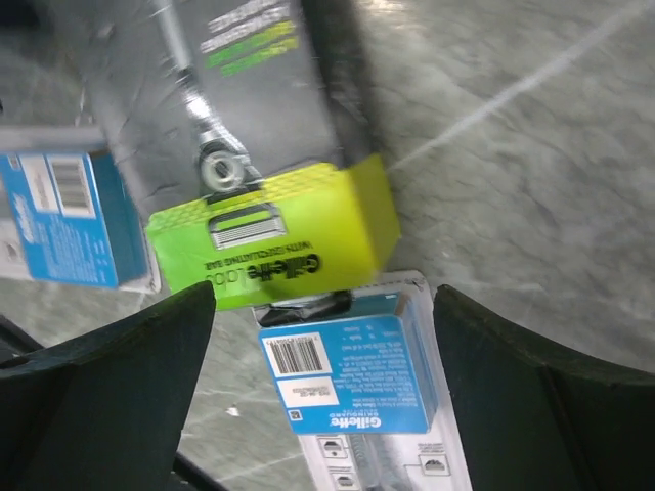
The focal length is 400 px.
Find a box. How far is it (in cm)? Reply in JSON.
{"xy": [235, 117], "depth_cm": 14.6}
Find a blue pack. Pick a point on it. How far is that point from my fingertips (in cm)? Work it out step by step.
Where the fingertips would meet: at (320, 293), depth ≈ 14.9 cm
Blue pack: at (351, 370), depth ≈ 20.7 cm
Forward = object depth - fingertip depth = 20.7 - 14.9 = 5.8 cm
Right of the fingertips ≈ 1.4 cm
Down from the fingertips ≈ 4.7 cm
Distance = √(forward² + right² + down²) = √(5.8² + 1.4² + 4.7²) = 7.6 cm
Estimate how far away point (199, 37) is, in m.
0.140
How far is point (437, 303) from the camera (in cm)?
14.3
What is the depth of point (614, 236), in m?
0.172
